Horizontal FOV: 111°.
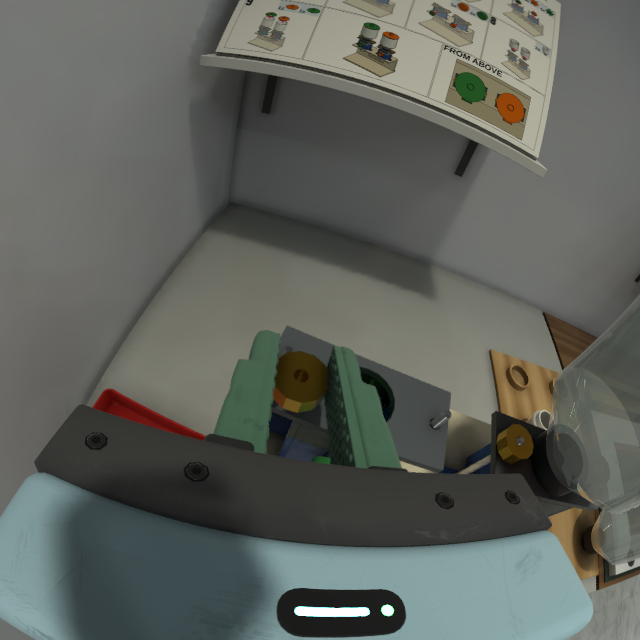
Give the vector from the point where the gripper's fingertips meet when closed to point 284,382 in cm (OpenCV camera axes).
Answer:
(-0.7, 0.9, -1.5)

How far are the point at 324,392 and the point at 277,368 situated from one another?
0.023m

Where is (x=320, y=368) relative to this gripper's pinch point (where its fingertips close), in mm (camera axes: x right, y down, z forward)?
(8, 4, -6)

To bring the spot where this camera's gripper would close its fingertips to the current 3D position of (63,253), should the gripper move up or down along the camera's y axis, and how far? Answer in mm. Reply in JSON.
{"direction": "up", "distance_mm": 80}

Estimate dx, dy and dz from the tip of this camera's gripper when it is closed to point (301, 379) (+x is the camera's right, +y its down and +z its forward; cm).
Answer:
(0.0, 1.0, -0.3)

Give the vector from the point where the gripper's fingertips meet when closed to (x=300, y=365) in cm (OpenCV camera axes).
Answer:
(0.0, 0.3, -0.8)

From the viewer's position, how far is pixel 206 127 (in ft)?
1.440

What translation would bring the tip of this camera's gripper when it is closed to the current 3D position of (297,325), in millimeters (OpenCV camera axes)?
(-25, -9, 339)

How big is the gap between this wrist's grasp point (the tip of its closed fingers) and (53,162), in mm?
258

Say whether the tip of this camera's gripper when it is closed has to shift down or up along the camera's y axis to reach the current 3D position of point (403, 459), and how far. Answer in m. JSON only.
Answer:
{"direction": "down", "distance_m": 0.062}

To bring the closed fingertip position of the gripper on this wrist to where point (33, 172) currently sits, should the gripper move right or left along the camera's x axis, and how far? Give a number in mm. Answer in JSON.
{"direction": "left", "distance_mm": 213}

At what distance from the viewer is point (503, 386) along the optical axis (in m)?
0.501

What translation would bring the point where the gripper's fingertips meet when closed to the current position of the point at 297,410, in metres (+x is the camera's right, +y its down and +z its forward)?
(-0.002, 0.021, -0.014)

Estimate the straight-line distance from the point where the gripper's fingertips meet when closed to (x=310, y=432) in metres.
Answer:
0.055

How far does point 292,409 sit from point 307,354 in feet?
0.085

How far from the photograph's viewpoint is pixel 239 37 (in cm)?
28.8

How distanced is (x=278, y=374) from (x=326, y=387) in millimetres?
21

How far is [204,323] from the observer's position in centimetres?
45.1

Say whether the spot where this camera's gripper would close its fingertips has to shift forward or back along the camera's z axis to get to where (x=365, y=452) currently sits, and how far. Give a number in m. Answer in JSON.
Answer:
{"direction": "back", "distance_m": 0.064}

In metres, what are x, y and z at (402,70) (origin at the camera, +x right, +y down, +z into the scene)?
(0.095, -0.288, 0.298)
